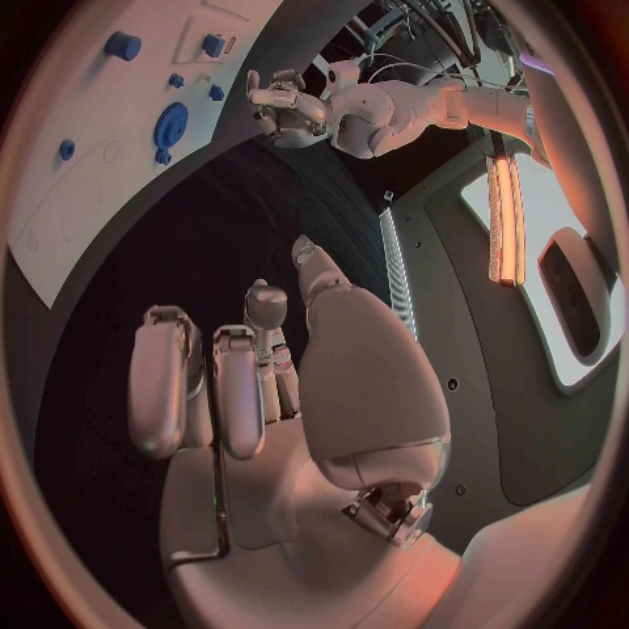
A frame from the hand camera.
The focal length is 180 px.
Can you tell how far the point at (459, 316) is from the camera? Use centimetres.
about 122.4 centimetres
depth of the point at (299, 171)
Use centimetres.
about 138.5 centimetres
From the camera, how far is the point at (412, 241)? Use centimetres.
about 197.0 centimetres
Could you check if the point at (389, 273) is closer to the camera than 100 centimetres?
no
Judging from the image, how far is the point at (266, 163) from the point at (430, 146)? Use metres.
about 2.426 metres
